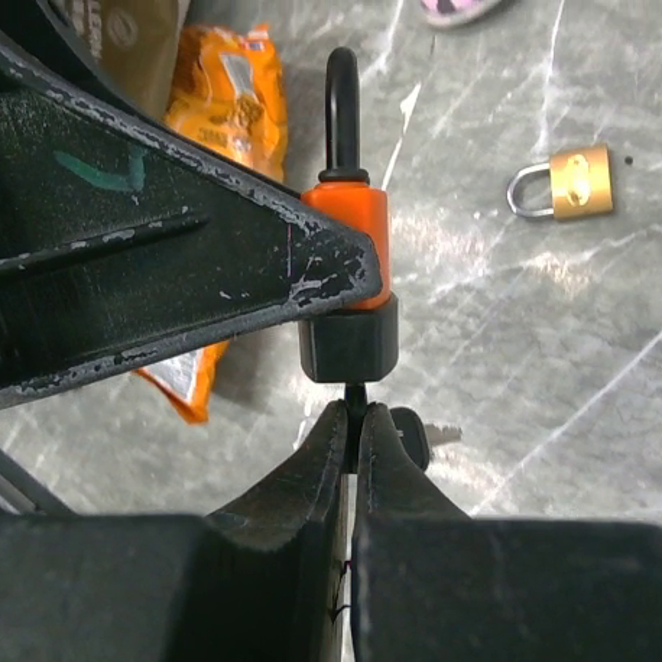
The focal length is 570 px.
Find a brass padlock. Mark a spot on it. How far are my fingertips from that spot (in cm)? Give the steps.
Where the fingertips would meet: pixel (358, 414), depth ≈ 14.9 cm
Brass padlock: pixel (578, 172), depth ≈ 30.9 cm
Ahead = object depth - fingertip depth = 30.9 - 14.9 = 16.0 cm
Right of the fingertips ≈ 11.4 cm
Down from the fingertips ≈ -11.2 cm
Straight-line distance = √(ahead² + right² + down²) = √(16.0² + 11.4² + (-11.2)²) = 22.6 cm
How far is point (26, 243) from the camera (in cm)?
10.7
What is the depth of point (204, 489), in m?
0.450
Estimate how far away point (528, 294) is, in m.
0.334
